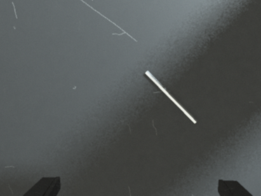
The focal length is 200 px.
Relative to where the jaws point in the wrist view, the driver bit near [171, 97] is 2.4 cm up.
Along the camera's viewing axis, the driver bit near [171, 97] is 19.7 cm out.
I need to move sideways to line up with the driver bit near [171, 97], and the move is 3.2 cm to the right.
